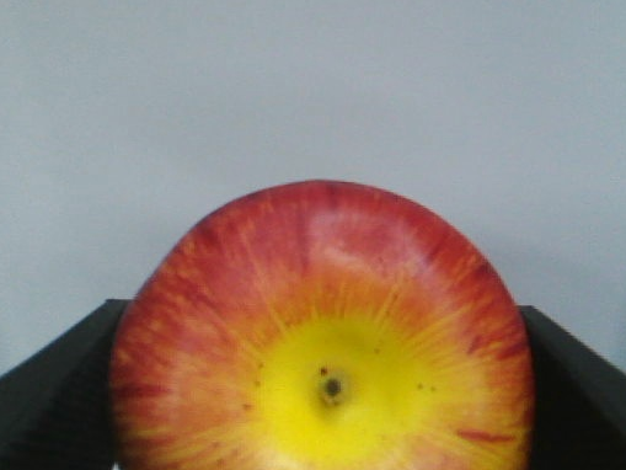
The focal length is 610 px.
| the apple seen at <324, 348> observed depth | 9.2 centimetres. |
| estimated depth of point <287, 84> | 20.2 centimetres. |
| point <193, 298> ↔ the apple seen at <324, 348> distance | 2.1 centimetres. |
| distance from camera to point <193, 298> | 9.3 centimetres. |
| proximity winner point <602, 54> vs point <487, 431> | Point <487, 431>. |
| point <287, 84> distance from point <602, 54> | 10.1 centimetres. |
